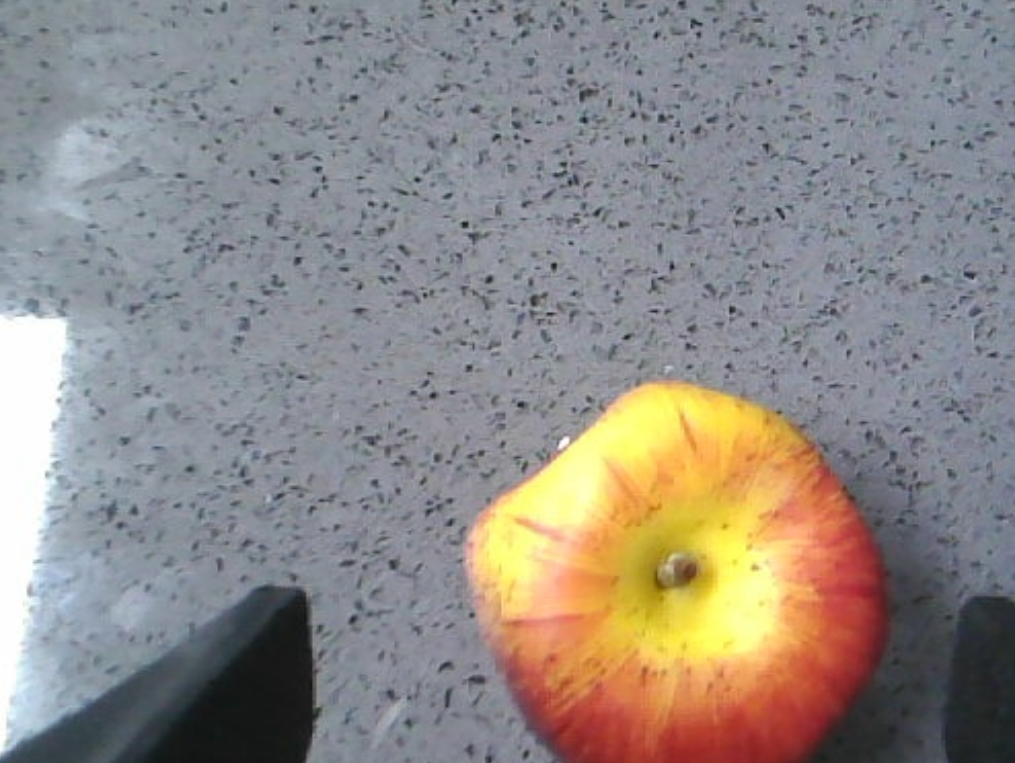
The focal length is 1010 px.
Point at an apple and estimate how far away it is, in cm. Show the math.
Pixel: (679, 599)
Endpoints: (561, 451), (810, 752)
Size in the image = sqrt((810 - 561)**2 + (752 - 451)**2) = 391 px
Physical size ~ 5.9 cm
Depth = focal length * physical size / size in the image = 1010 * 5.9 / 391 = 15.2 cm
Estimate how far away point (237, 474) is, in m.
0.211
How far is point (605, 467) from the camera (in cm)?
15.3
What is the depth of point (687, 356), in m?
0.228
